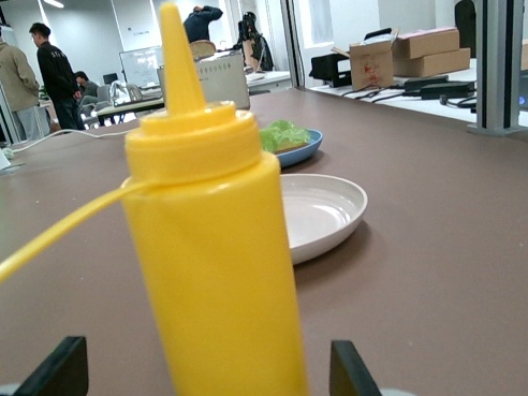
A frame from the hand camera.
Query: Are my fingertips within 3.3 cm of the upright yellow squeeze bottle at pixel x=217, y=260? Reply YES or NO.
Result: NO
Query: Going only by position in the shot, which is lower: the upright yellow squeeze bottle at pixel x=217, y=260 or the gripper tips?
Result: the gripper tips
